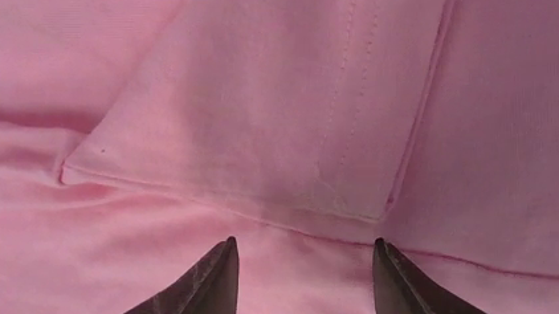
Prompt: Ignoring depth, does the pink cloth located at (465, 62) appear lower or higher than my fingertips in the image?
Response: higher

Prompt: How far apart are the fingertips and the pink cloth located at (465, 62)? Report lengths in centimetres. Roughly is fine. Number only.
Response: 7

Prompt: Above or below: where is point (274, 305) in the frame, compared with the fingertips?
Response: below

